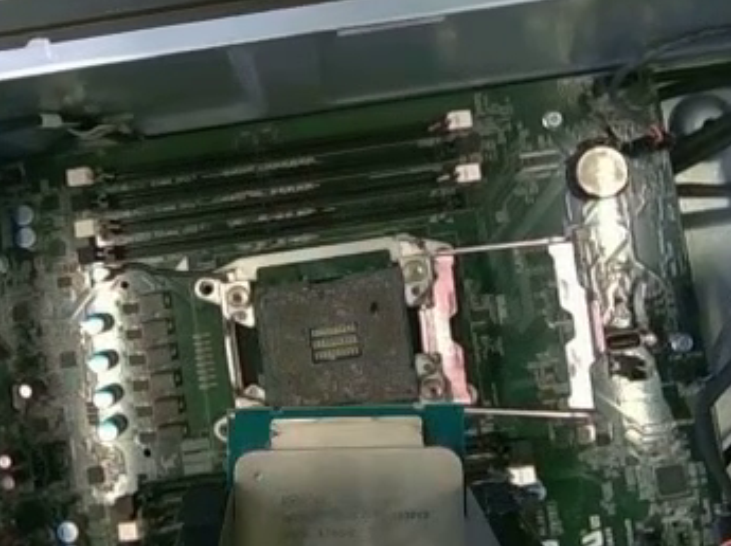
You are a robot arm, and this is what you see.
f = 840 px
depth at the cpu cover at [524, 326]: 34 cm.
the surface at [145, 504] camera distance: 33 cm.
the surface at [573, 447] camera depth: 34 cm.
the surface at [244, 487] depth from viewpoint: 16 cm.
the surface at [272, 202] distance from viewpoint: 33 cm.
